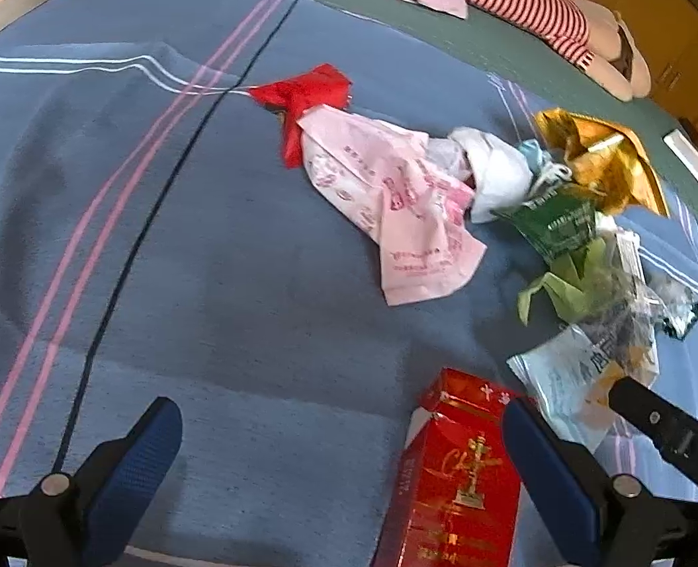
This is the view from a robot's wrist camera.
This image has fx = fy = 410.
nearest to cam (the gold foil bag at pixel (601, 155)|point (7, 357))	point (7, 357)
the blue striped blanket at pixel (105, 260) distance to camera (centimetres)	18.1
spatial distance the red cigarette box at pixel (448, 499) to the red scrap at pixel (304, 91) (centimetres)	25.4
